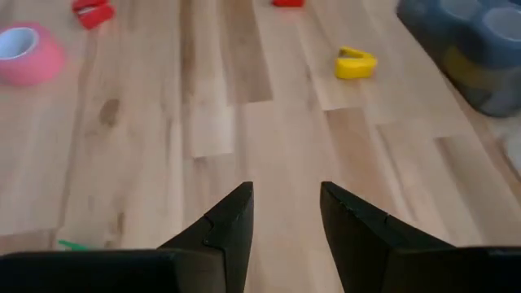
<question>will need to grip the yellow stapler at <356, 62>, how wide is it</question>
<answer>To fit around the yellow stapler at <356, 62>, the fingers should spread 0.037 m.</answer>
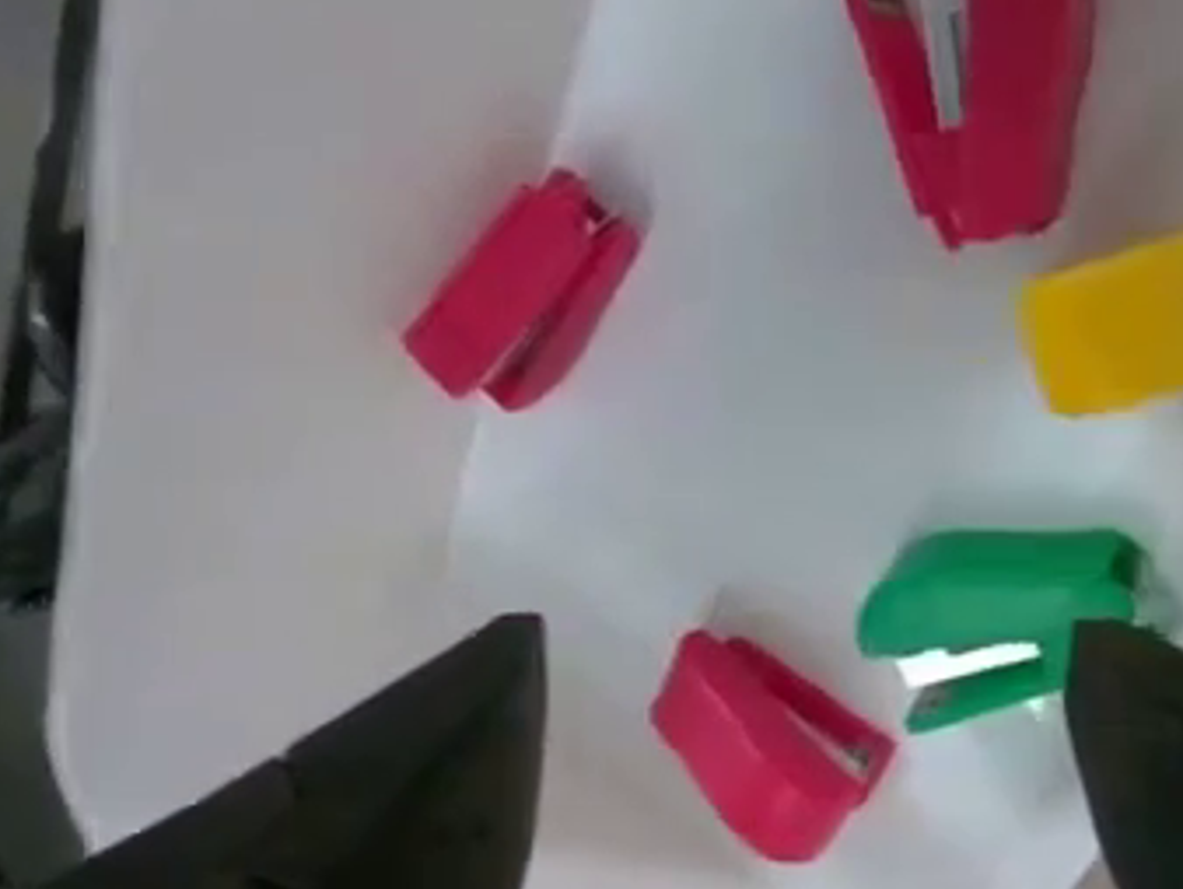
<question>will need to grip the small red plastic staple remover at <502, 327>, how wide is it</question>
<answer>To fit around the small red plastic staple remover at <502, 327>, the fingers should spread 0.025 m.</answer>
